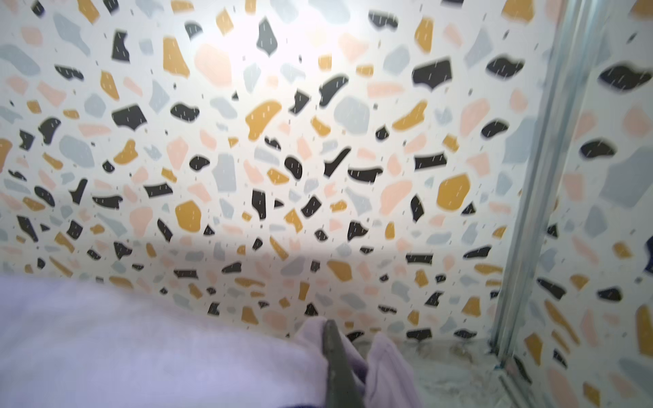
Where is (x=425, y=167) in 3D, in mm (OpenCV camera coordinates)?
(175, -53, 382)

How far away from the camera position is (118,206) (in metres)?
0.452

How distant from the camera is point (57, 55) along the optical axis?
1.178 feet

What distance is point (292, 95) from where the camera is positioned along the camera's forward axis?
35.8cm

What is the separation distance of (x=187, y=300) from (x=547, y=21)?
78.5 cm

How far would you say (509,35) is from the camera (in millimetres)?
307

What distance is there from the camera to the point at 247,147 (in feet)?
1.289

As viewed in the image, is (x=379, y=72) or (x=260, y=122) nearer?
(x=379, y=72)

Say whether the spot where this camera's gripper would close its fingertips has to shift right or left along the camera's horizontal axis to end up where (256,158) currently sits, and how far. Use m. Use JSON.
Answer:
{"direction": "left", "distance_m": 0.112}

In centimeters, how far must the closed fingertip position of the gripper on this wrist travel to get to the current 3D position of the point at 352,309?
45.7

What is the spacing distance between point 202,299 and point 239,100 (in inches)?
16.68

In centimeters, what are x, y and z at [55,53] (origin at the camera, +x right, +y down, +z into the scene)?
(-41.6, -21.8, 35.8)

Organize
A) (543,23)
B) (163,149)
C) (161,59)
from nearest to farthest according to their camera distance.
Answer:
(543,23) → (161,59) → (163,149)

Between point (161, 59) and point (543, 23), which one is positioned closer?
point (543, 23)

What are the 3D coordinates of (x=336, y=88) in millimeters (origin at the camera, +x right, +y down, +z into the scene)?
(23, -162, 350)

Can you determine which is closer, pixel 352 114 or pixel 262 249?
pixel 352 114

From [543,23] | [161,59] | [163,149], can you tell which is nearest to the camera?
[543,23]

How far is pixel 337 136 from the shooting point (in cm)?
37.5

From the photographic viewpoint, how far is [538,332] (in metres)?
0.417

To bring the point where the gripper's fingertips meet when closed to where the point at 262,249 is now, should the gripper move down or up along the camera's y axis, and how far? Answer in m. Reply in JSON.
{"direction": "down", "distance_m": 0.040}

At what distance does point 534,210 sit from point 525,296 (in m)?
0.170

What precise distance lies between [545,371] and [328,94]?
1.941ft

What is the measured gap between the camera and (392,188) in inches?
15.79

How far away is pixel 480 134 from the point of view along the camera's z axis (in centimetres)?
35.6

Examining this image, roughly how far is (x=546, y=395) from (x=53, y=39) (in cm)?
99.1

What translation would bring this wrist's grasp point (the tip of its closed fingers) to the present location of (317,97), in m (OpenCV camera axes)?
(-0.005, -0.202, 0.262)

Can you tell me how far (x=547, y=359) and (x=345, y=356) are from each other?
21.83 inches
